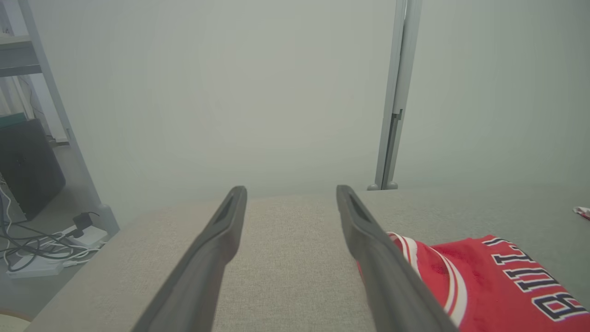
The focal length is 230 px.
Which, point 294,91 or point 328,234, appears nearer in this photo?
point 328,234

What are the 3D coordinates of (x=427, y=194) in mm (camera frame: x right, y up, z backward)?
(287, -39, -490)

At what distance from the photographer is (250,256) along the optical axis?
32.8 centimetres

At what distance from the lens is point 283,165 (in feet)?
2.48

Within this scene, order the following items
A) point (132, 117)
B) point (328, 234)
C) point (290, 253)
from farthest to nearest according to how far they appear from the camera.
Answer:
point (132, 117) → point (328, 234) → point (290, 253)

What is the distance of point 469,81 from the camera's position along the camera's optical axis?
698 mm

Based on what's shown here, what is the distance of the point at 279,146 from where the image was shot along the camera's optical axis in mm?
729

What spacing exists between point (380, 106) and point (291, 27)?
35.3 cm

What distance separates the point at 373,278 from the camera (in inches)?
2.70

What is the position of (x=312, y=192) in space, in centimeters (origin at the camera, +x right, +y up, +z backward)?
(5.9, -5.8, -80.4)

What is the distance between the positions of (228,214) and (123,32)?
29.24 inches

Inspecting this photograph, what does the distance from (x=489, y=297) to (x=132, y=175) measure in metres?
0.88

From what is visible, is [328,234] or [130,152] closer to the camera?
[328,234]

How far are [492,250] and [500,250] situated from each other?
0.01 meters

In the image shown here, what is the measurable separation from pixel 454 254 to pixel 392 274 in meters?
0.27

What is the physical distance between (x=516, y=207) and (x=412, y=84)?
44.6cm

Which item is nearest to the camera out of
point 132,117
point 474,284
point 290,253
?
point 474,284

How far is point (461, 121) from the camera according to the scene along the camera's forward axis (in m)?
0.75

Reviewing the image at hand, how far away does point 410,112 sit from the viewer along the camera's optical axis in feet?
2.40

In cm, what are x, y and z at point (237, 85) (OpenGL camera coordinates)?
(-16.8, 26.3, -64.5)

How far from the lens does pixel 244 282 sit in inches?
11.29

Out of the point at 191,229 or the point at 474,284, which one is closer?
the point at 474,284

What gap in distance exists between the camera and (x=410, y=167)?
0.81 meters
